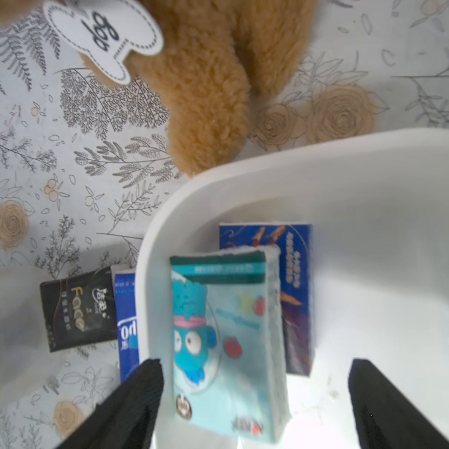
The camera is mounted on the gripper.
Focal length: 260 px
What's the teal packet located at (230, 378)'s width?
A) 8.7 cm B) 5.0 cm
B

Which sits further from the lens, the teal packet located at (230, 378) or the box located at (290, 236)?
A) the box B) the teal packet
A

